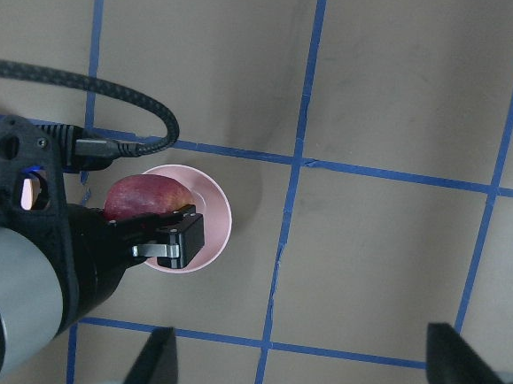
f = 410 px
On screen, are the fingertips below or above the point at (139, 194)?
below
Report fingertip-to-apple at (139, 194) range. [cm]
22.3 centimetres
